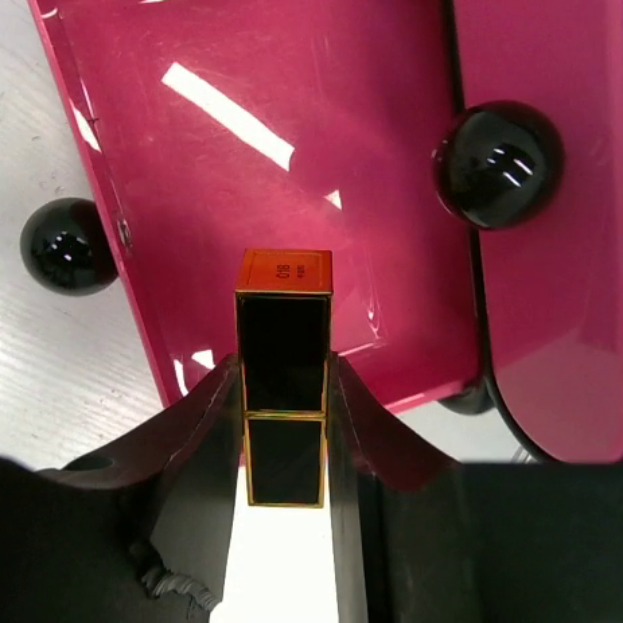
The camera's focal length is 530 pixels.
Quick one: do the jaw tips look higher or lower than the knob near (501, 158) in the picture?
lower
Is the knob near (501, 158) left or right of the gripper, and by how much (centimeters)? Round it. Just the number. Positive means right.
+5
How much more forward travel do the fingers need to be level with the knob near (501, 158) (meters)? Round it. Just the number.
0.02
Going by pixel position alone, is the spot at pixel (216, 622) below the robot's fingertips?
yes
